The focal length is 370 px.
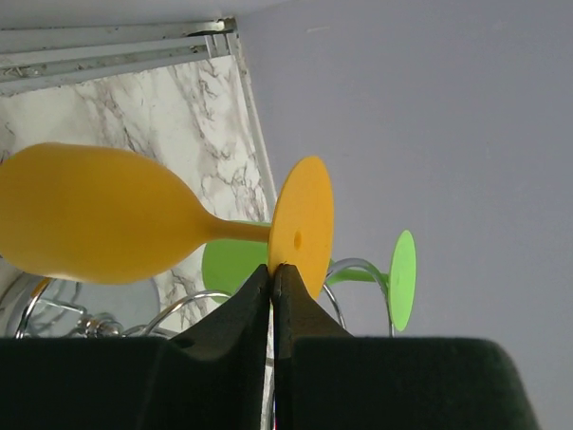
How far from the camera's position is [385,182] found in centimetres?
54.1

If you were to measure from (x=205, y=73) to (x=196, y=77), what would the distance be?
1.8 cm

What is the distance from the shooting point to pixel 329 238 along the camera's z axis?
0.190 meters

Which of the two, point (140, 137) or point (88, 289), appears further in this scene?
point (140, 137)

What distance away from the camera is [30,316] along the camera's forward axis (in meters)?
0.274

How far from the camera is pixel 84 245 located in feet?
0.549

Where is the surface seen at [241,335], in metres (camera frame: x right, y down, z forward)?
(-0.010, 0.025, 0.078)

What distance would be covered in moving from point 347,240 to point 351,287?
94 millimetres

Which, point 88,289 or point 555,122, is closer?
point 88,289

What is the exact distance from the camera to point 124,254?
0.170m

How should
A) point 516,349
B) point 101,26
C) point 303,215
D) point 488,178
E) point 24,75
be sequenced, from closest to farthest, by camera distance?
point 303,215, point 24,75, point 101,26, point 488,178, point 516,349

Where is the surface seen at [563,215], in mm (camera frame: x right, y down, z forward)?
(343, 1, 450)

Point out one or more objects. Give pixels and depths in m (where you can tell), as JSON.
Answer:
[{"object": "green glass", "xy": [230, 266]}, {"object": "orange bowl", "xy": [89, 225], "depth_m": 0.166}]

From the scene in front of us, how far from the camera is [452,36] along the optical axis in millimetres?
427

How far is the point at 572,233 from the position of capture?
45.3 cm

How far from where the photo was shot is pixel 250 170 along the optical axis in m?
0.556

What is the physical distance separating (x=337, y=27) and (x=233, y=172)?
0.760 ft

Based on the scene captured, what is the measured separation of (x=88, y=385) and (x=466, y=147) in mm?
513
